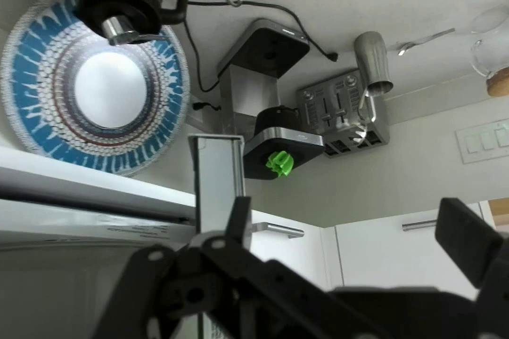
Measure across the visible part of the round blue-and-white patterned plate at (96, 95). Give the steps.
True size ~ 39.1 cm
Edge pixels: (2, 61), (185, 113)
Size in the image = sqrt((185 - 2)**2 + (113 - 61)**2) = 190 px
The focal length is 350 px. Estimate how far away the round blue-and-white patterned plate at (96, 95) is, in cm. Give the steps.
Depth = focal length * true size / size in the image = 350 * 39.1 / 190 = 72.0 cm
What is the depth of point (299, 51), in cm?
94.3
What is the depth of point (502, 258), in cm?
10.7
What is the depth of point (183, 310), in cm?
11.2
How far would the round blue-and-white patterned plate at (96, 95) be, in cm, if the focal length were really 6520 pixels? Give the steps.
Depth = focal length * true size / size in the image = 6520 * 39.1 / 190 = 1341.7 cm
